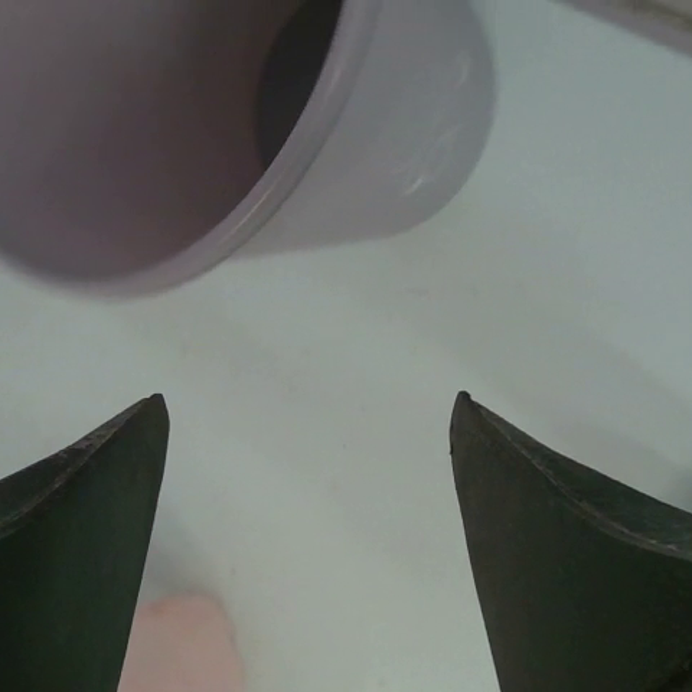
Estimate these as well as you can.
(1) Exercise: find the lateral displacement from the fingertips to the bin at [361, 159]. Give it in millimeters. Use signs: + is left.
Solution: -22
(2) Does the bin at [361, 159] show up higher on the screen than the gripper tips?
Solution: yes
